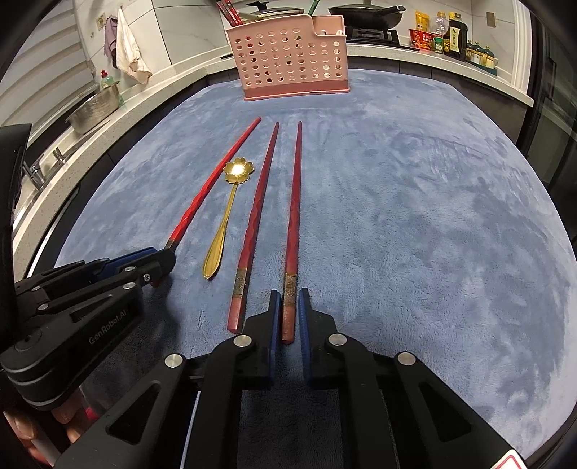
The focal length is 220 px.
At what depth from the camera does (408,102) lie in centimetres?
26.2

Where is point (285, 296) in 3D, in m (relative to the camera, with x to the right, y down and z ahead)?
(-0.003, 0.030, 0.124)

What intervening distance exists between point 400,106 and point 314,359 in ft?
1.109

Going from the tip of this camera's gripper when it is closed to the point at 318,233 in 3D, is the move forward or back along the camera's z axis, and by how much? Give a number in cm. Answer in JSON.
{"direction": "forward", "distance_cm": 1.9}

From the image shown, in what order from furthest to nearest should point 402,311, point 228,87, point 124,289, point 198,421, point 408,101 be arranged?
1. point 228,87
2. point 408,101
3. point 402,311
4. point 124,289
5. point 198,421

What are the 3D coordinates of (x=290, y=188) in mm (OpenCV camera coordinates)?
(0, -45, 179)

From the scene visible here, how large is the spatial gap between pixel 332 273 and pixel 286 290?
0.095 feet

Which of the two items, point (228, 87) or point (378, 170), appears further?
point (228, 87)

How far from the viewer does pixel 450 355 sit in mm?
87

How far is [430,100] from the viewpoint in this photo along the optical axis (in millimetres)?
269

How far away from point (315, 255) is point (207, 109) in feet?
1.242

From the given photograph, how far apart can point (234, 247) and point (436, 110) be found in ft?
1.140

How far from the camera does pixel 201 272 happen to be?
0.146 m

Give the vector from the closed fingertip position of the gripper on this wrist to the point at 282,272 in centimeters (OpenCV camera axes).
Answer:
(-0.6, -1.9, 0.7)

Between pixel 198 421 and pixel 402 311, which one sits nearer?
pixel 198 421

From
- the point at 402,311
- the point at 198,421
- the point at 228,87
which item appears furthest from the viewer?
the point at 228,87

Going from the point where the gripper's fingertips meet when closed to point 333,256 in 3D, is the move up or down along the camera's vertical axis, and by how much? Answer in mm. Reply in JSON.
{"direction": "up", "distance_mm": 28}

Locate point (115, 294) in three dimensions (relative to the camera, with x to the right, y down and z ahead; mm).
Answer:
(-82, 24, 79)

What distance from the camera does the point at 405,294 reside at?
0.114 metres

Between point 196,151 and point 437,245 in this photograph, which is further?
point 196,151

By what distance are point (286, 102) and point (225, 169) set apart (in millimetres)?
187

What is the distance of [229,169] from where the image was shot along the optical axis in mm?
192

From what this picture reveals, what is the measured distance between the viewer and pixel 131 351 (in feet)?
0.383

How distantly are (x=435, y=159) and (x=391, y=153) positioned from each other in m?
0.047

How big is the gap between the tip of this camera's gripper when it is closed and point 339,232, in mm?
57

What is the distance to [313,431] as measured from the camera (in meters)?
0.080

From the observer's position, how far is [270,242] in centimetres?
15.1
